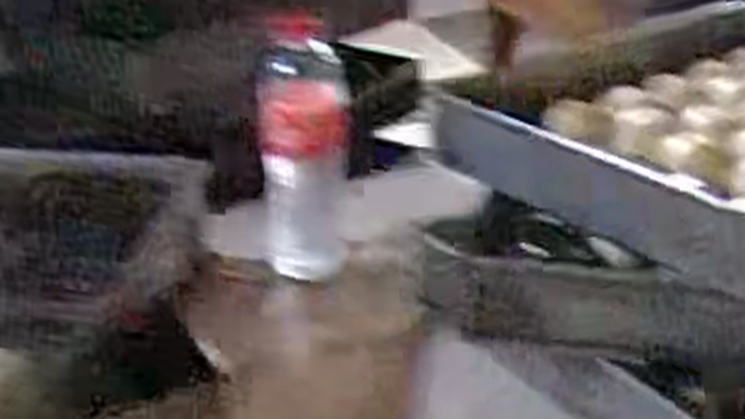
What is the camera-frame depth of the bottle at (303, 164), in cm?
107.3
